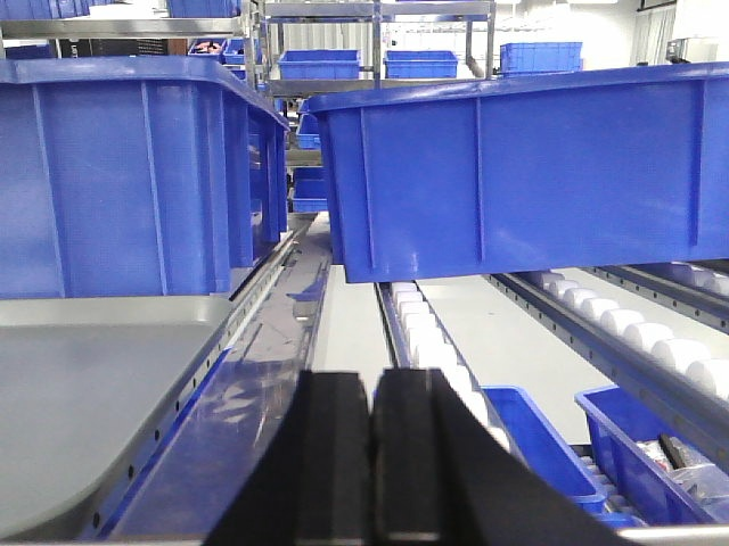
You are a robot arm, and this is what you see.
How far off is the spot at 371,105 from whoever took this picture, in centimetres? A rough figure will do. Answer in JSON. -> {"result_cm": 49}
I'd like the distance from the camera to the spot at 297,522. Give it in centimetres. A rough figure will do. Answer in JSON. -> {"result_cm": 7}
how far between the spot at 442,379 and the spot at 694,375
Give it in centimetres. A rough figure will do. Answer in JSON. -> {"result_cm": 26}
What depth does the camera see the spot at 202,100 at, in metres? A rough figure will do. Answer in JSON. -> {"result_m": 0.38}
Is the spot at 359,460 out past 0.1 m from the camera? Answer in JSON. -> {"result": false}
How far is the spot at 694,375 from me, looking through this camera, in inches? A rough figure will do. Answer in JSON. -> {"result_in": 12}
